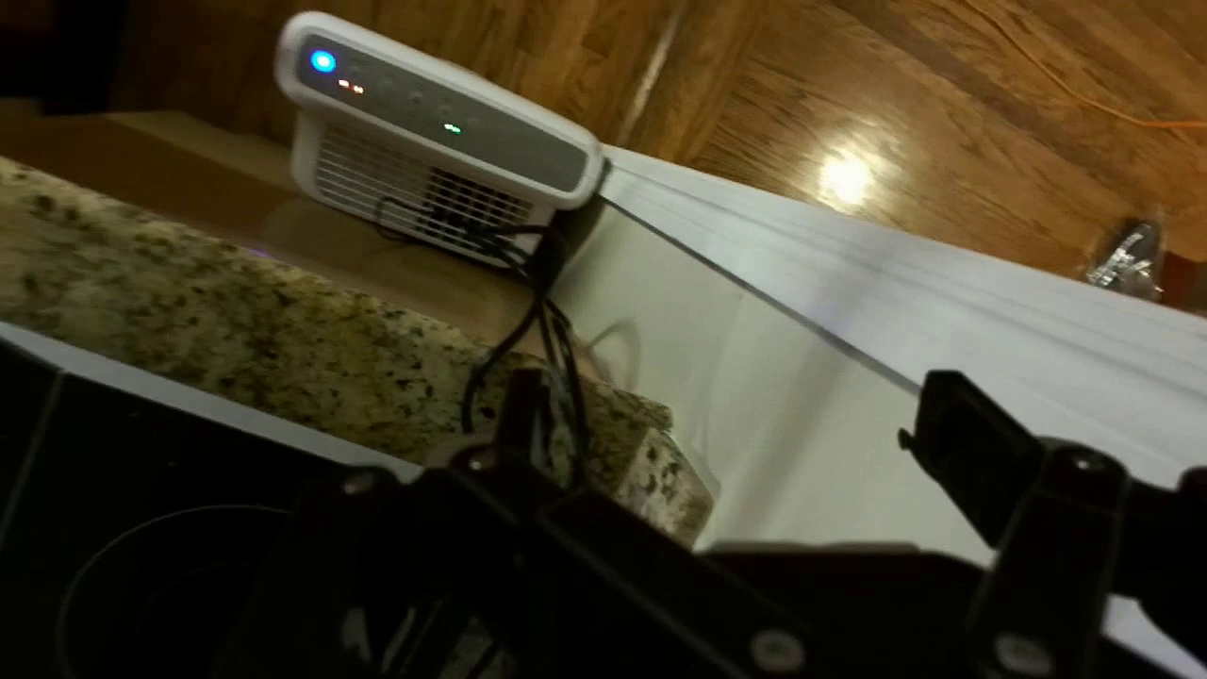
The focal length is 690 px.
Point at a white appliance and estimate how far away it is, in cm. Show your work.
Pixel: (429, 152)
Endpoints: (283, 91), (572, 207)
Span in pixels = sqrt((572 - 283)^2 + (207 - 91)^2) = 311 px
True span ≈ 38.2 cm
Depth = focal length * true span / span in pixels = 690 * 38.2 / 311 = 84.8 cm
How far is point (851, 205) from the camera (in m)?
1.596
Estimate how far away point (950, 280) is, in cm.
34.7
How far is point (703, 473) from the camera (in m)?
0.504
